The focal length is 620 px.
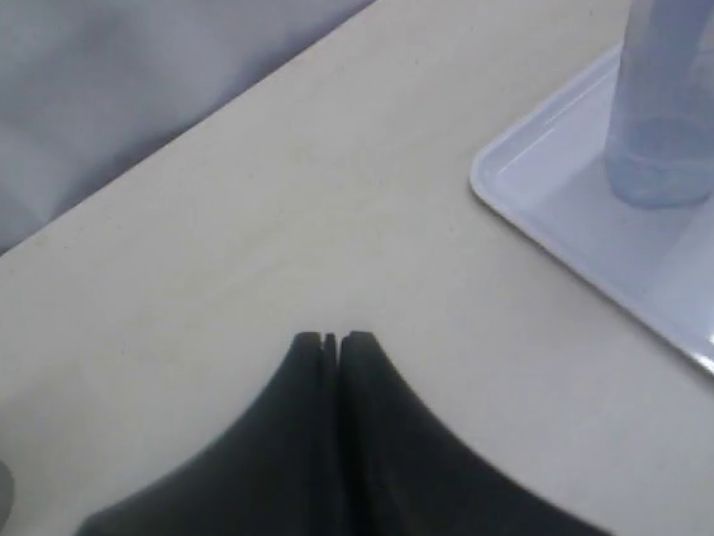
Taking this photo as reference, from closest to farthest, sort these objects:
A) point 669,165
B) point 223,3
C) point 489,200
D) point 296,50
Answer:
point 669,165, point 489,200, point 223,3, point 296,50

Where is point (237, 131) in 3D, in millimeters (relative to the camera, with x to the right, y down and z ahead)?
(-101, -115, 518)

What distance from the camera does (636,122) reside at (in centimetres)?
35.5

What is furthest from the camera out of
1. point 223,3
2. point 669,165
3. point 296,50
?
point 296,50

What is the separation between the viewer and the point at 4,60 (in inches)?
16.26

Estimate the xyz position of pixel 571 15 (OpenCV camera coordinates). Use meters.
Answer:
(0.175, -0.206, 0.509)

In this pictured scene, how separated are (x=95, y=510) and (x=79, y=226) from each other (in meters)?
0.229

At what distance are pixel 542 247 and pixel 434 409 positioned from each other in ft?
0.411

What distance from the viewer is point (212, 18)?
1.610 feet

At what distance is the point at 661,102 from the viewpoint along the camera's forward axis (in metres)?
0.331

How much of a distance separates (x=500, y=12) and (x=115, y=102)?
0.328 metres

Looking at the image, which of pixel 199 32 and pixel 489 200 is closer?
pixel 489 200

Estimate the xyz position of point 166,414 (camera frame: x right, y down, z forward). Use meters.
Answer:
(-0.118, 0.091, 0.390)

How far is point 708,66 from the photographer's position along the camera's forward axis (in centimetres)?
30.1

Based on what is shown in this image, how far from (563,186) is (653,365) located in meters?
0.131

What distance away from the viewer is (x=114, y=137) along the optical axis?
1.642 ft

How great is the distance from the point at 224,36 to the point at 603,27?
0.304 m

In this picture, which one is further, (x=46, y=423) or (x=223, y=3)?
(x=223, y=3)

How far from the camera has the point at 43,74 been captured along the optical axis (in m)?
0.434

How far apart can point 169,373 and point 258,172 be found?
6.70 inches

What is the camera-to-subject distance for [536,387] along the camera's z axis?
1.159ft

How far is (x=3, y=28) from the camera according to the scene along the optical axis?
40.1 cm

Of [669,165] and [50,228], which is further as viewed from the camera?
[50,228]
